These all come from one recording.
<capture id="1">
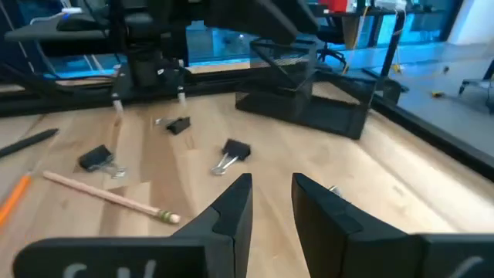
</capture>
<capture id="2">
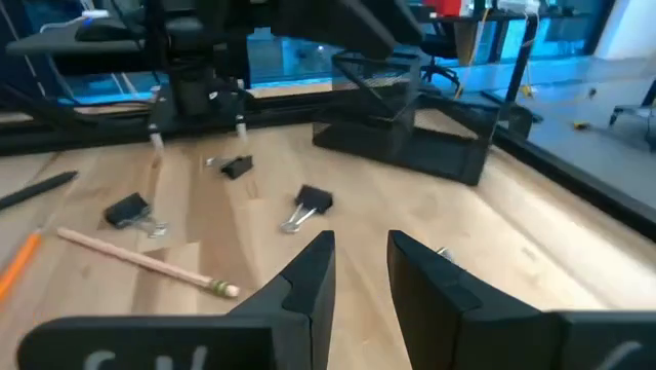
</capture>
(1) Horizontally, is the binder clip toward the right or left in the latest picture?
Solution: left
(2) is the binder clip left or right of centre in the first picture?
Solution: left
